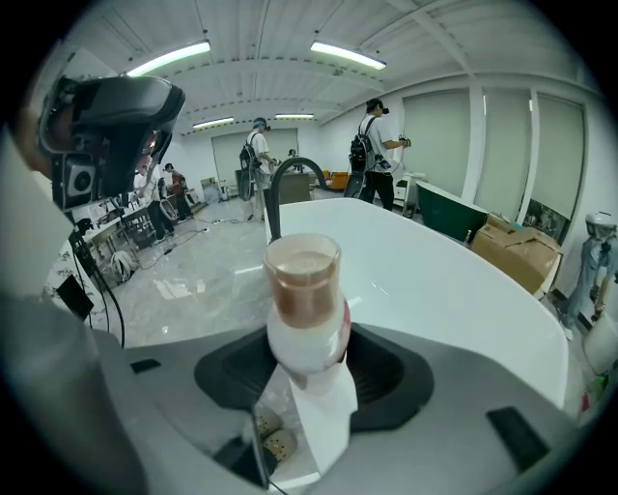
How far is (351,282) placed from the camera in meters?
1.002

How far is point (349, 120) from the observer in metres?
3.610

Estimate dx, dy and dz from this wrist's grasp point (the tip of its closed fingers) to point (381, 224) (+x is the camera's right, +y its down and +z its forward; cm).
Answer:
(44.9, -21.6, 75.6)

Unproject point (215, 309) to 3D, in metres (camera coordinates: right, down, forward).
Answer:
(-0.758, 0.467, 0.974)

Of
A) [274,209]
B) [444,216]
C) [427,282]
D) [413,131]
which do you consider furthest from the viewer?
[413,131]

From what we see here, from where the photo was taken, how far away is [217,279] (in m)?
1.277

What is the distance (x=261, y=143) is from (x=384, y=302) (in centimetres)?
241.3

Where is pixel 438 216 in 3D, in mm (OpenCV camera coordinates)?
(1963, -533, 1800)

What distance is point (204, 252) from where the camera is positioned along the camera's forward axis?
171.6 cm

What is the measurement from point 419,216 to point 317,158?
4.521m

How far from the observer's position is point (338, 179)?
181.54 inches

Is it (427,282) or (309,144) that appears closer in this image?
(427,282)

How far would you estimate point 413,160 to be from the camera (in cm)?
248.4

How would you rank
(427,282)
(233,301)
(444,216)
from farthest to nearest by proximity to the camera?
(444,216) > (233,301) > (427,282)

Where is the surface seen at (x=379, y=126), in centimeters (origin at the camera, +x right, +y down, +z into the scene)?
(71.2, -130.6, 116.7)

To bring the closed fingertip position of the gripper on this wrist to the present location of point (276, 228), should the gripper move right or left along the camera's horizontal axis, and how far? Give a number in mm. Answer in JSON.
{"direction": "left", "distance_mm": 99}

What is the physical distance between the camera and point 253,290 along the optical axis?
1.164 metres

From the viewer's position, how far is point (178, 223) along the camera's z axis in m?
3.012

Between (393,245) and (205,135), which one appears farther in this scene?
(205,135)

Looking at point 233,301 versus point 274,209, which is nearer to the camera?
point 274,209

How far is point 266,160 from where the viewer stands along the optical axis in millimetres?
1921

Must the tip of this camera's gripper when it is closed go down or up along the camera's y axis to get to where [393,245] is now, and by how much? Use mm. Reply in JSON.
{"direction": "up", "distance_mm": 84}

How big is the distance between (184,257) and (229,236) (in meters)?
0.734

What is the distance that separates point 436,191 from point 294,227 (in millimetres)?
2430

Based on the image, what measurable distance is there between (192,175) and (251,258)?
531.0 centimetres

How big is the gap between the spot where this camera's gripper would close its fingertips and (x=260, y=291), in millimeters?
1162

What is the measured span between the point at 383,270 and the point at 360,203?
535mm
